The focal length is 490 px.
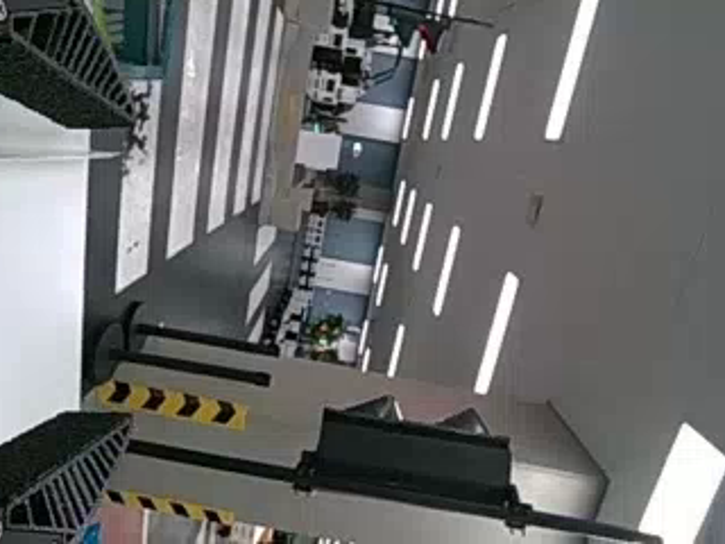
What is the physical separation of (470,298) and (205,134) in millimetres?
3318

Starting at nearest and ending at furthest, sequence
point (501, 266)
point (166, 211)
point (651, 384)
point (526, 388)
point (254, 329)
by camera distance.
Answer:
1. point (651, 384)
2. point (166, 211)
3. point (526, 388)
4. point (501, 266)
5. point (254, 329)

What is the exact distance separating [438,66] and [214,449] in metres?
10.130

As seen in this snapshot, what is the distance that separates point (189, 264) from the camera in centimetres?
374.3

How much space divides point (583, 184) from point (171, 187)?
2.763 meters

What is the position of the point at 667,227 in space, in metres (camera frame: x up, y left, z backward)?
(0.220, -1.496, -2.551)

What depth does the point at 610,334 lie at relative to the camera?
2.863 meters

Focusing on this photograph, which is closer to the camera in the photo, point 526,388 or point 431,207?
point 526,388

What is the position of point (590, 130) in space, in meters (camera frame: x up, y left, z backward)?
(0.988, -1.570, -3.542)

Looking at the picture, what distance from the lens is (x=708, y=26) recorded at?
8.349 feet

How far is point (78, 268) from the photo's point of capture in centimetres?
65.1

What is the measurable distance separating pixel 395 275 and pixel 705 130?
28.953ft

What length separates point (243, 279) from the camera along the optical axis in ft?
20.249

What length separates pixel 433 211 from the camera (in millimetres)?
8391

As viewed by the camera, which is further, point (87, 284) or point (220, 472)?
point (220, 472)

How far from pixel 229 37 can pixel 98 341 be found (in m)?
2.576

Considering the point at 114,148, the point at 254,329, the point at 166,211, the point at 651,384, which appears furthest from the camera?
the point at 254,329

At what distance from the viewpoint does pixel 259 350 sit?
289.8 cm

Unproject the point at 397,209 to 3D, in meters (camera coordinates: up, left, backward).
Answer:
(1.624, -0.873, -12.889)

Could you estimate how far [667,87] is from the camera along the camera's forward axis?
108.67 inches

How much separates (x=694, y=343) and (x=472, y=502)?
1.241m

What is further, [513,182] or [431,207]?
[431,207]

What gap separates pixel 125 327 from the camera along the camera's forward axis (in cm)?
271.3
